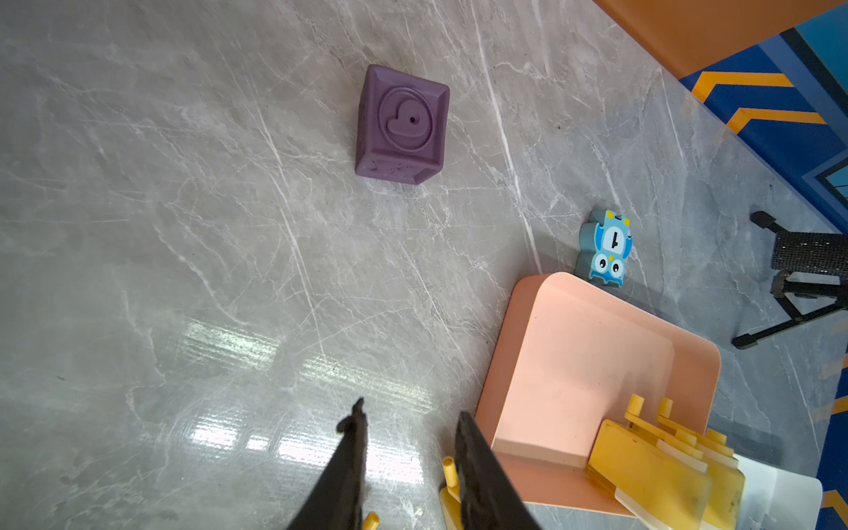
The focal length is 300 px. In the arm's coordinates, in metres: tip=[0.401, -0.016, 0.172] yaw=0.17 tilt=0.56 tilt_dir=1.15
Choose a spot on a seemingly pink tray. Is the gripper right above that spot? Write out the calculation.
Seemingly pink tray: at (584, 350)
Going straight down, the gripper lands at: (352, 325)
Offset right in the image ≈ 0.245 m
Offset up in the image ≈ -0.044 m
Image right, in the arm's axes = (cos(yaw), sin(yaw)) = (cos(0.17), sin(0.17)) = (0.986, 0.169)
Image up, in the arm's axes = (-sin(yaw), cos(yaw)) = (-0.169, 0.986)
Move = offset right · image right + offset up · image up = 0.245 · (0.986, 0.169) + (-0.044) · (-0.169, 0.986) = (0.249, -0.002) m
Goal = tip + move = (0.401, -0.016) + (0.249, -0.002) = (0.650, -0.018) m
Distance to move = √(0.249² + (-0.002)²) = 0.249 m
Lined up (within 0.02 m)? 0.249 ≥ 0.02, so no
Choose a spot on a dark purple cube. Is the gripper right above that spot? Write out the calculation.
Dark purple cube: at (402, 102)
Going straight down, the gripper lands at: (352, 325)
Offset right in the image ≈ 0.026 m
Offset up in the image ≈ 0.148 m
Image right, in the arm's axes = (cos(yaw), sin(yaw)) = (cos(0.17), sin(0.17)) = (0.986, 0.169)
Image up, in the arm's axes = (-sin(yaw), cos(yaw)) = (-0.169, 0.986)
Move = offset right · image right + offset up · image up = 0.026 · (0.986, 0.169) + 0.148 · (-0.169, 0.986) = (0.001, 0.150) m
Goal = tip + move = (0.401, -0.016) + (0.001, 0.150) = (0.402, 0.134) m
Distance to move = √(0.001² + 0.150²) = 0.150 m
Lined up (within 0.02 m)? 0.150 ≥ 0.02, so no
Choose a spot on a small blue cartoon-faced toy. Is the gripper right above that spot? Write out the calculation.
Small blue cartoon-faced toy: at (605, 234)
Going straight down, the gripper lands at: (352, 325)
Offset right in the image ≈ 0.250 m
Offset up in the image ≈ 0.072 m
Image right, in the arm's axes = (cos(yaw), sin(yaw)) = (cos(0.17), sin(0.17)) = (0.986, 0.169)
Image up, in the arm's axes = (-sin(yaw), cos(yaw)) = (-0.169, 0.986)
Move = offset right · image right + offset up · image up = 0.250 · (0.986, 0.169) + 0.072 · (-0.169, 0.986) = (0.234, 0.113) m
Goal = tip + move = (0.401, -0.016) + (0.234, 0.113) = (0.635, 0.097) m
Distance to move = √(0.234² + 0.113²) = 0.260 m
Lined up (within 0.02 m)? 0.260 ≥ 0.02, so no
